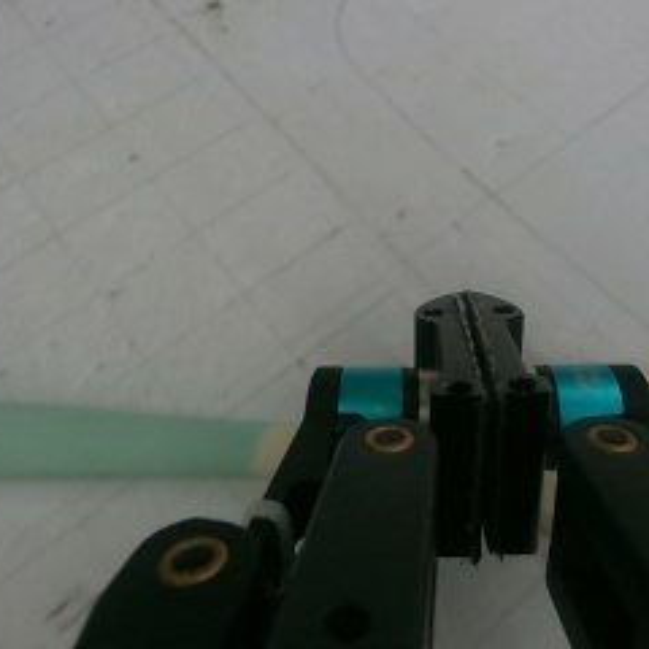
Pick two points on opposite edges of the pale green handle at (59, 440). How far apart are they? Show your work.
True size ≈ 1.3 cm
Edges: (59, 409), (59, 477)
Apparent size = 477 − 409 = 68 px
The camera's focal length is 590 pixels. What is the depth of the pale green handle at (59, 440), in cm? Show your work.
Depth = focal length × true size ÷ apparent size = 590 × 1.3 ÷ 68 = 11.3 cm
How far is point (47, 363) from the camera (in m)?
0.12
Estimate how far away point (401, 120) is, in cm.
14.0
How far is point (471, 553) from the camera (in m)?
0.08
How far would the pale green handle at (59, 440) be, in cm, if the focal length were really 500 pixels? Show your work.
Depth = focal length × true size ÷ apparent size = 500 × 1.3 ÷ 68 = 9.6 cm
